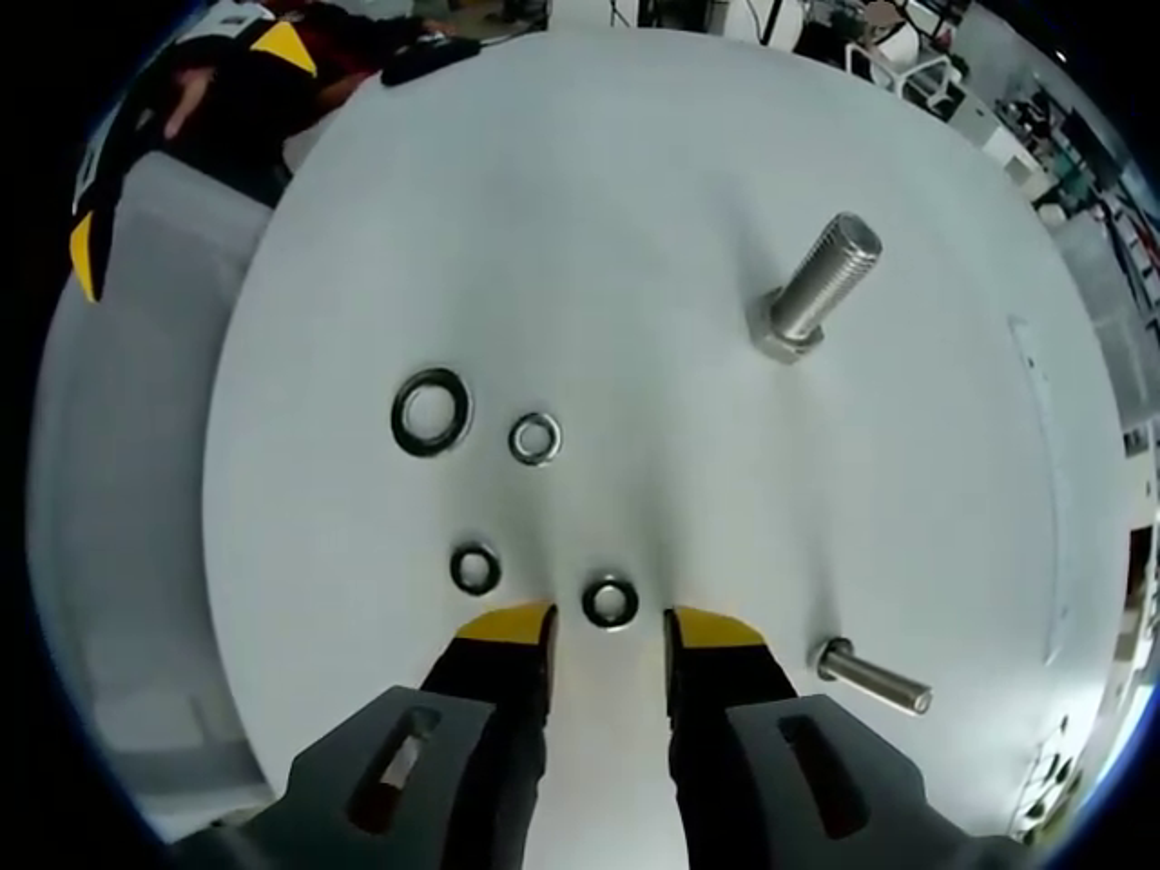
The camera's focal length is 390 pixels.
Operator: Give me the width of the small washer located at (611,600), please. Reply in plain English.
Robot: The small washer located at (611,600) is roughly 1.8 cm across.
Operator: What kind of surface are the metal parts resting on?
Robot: A plain white tabletop
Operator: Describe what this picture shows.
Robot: A fisheye view looks past a gripper's two fingers at four metal rings and two bolts on a white table, with a cluttered room around it.
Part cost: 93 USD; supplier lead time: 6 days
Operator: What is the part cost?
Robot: 93 USD
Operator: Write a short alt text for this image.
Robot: A gripper with yellow-tipped fingers reaches over metal rings and bolts on a white surface.
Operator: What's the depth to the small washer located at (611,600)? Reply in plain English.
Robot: The small washer located at (611,600) has a depth from the camera of 12.2 cm.
